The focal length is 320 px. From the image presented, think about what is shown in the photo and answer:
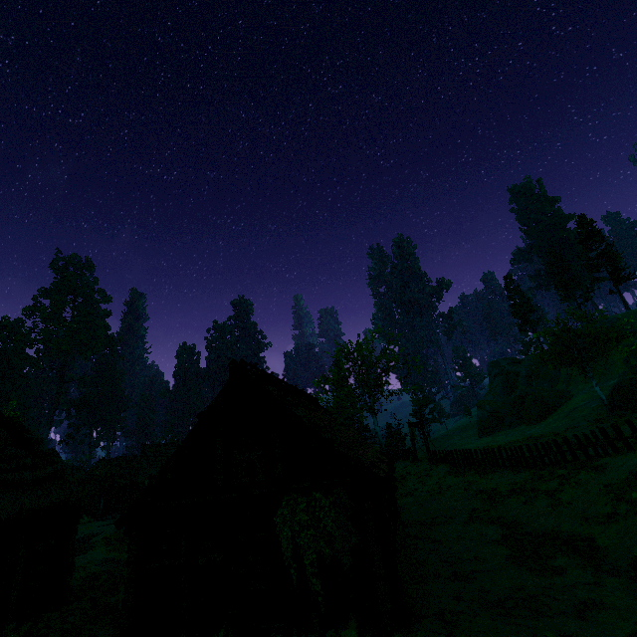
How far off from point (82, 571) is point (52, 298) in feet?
234

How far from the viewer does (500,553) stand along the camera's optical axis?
1191cm

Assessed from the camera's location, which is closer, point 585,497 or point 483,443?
point 585,497

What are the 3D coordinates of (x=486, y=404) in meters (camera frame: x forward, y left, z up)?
(48.44, -25.51, -13.09)

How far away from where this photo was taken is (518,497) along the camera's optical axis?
53.7ft

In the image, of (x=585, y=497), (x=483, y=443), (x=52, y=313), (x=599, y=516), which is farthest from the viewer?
(x=52, y=313)

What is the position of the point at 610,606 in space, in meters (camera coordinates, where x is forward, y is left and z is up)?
(7.82, -7.17, -7.07)

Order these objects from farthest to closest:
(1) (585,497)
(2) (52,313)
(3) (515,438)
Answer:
(2) (52,313), (3) (515,438), (1) (585,497)

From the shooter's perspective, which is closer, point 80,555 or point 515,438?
point 80,555

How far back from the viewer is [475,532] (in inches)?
576

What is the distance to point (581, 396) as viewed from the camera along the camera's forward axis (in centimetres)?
3878

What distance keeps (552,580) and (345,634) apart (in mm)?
6408

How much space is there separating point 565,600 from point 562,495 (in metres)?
7.55

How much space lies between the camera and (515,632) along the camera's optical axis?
7.43 m

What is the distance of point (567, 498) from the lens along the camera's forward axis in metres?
14.0

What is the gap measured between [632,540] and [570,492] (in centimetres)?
438

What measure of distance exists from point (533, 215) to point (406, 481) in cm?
7614

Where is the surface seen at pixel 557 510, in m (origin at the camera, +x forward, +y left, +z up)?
(13.85, -10.41, -8.33)

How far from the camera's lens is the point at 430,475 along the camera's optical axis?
25344 mm

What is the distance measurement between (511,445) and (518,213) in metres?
70.1

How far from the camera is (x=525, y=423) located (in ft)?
144

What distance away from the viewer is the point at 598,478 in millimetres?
13375

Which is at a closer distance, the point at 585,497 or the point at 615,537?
the point at 615,537
